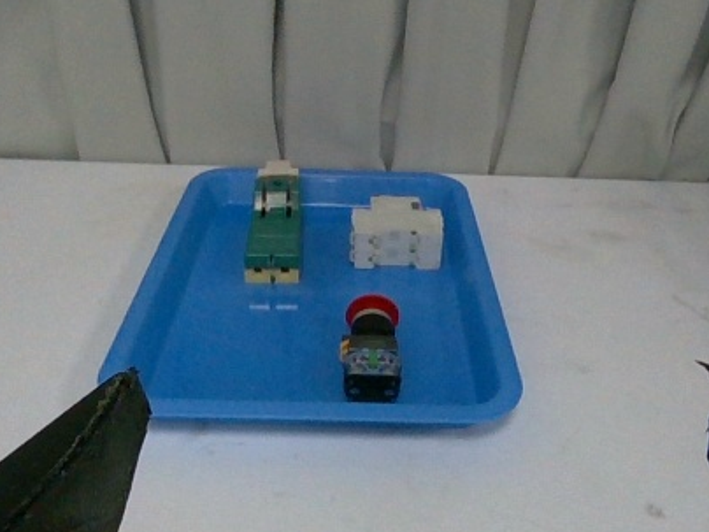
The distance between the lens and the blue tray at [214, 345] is 20 in.
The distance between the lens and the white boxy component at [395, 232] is 23 in.
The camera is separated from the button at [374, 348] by 18 in.
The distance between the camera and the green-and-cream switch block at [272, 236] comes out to 23 in.
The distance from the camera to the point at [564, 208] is 27 in.
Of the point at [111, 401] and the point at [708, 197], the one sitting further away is the point at [708, 197].
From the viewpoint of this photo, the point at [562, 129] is 28 in away.
